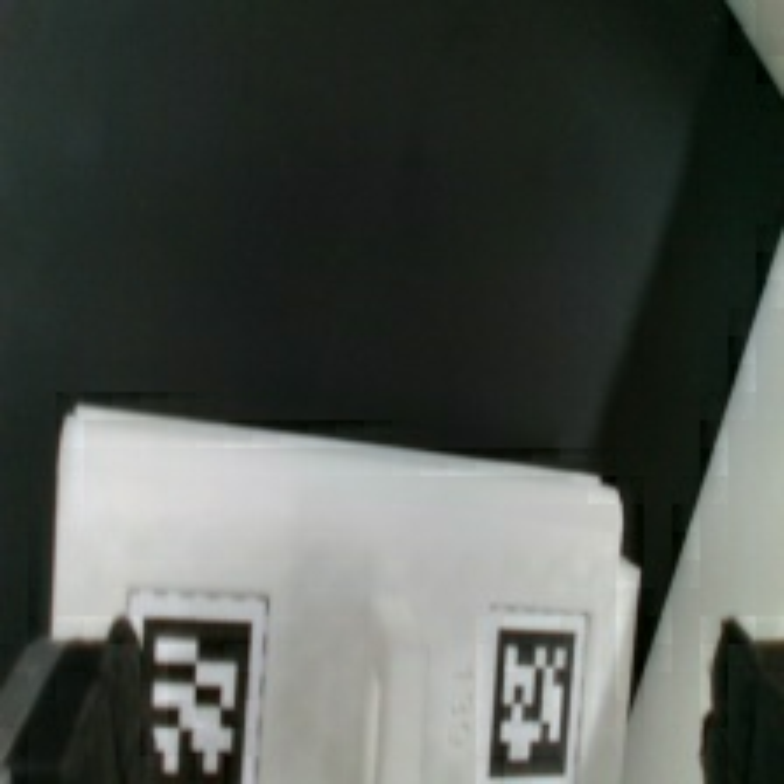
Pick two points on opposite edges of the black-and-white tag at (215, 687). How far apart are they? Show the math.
Physical span ~ 2.0 cm
Edge pixels: (152, 687), (260, 687)
Span in the image = 260 - 152 = 108 px
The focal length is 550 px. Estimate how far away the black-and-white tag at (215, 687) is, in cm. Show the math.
Depth = focal length * physical span / span in the image = 550 * 2.0 / 108 = 10.2 cm
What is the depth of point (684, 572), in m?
0.149
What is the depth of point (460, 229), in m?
0.129
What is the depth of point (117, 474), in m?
0.102
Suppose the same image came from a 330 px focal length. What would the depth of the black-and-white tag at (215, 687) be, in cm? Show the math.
Depth = focal length * physical span / span in the image = 330 * 2.0 / 108 = 6.1 cm
